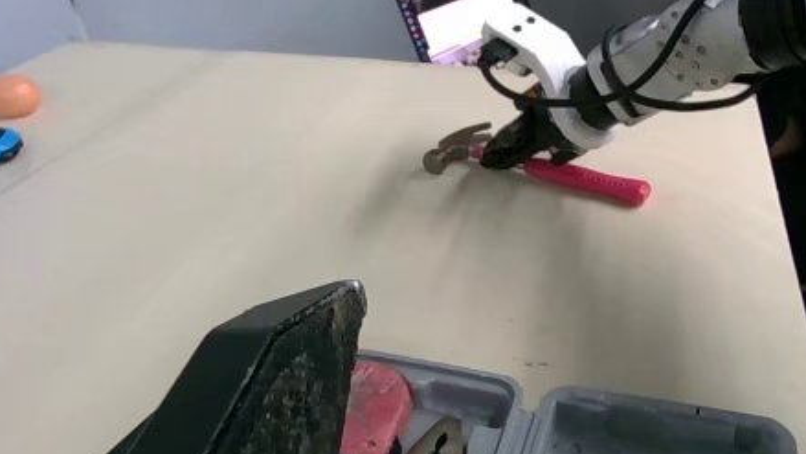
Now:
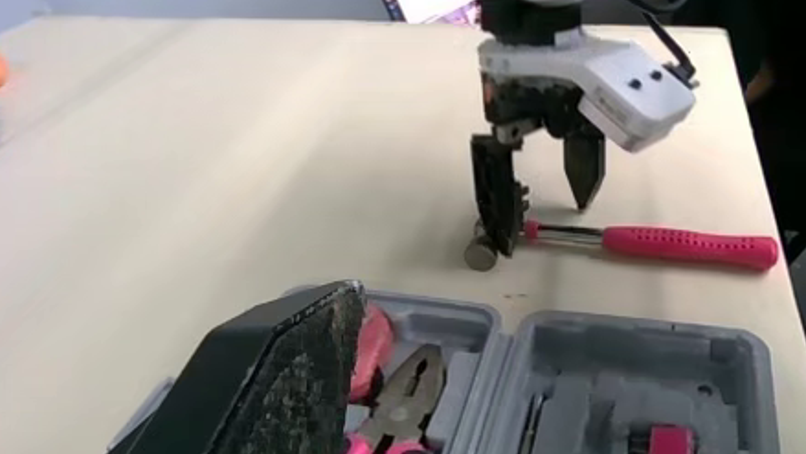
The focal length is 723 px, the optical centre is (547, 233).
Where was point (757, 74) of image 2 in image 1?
[784, 133]
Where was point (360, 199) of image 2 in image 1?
[383, 252]
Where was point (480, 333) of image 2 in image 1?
[500, 405]
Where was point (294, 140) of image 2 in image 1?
[319, 185]
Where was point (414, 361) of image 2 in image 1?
[433, 434]
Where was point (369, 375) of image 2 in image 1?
[388, 447]
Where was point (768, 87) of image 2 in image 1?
[794, 147]
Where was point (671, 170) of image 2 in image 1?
[695, 238]
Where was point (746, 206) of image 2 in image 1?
[772, 282]
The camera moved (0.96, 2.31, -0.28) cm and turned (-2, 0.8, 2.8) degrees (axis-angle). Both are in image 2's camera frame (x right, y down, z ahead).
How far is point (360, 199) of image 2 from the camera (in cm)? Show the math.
Same point in image 1: (383, 252)
Lens distortion: small
With the camera's turn undone = (383, 252) rotated by (2, -0.8, -2.8) degrees = (373, 235)
Disparity in y = 235 - 199 = 36 px
Pixels from centre = 235 - 233 = 2 px
Depth = (focal length * move down - pixels from centre * move ahead) / disparity = (723 * 2.31 - 2 * (-0.28)) / 36 = (1670.13 - (-0.56)) / 36 = 1670.69 / 36 = 46.4 cm
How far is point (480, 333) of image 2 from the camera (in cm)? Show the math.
Same point in image 1: (500, 405)
Lens distortion: small
With the camera's turn undone = (500, 405) rotated by (2, -0.8, -2.8) degrees = (498, 381)
Disparity in y = 381 - 333 = 48 px
Pixels from centre = 381 - 233 = 148 px
Depth = (focal length * move down - pixels from centre * move ahead) / disparity = (723 * 2.31 - 148 * (-0.28)) / 48 = (1670.13 - (-41.44)) / 48 = 1711.57 / 48 = 35.7 cm
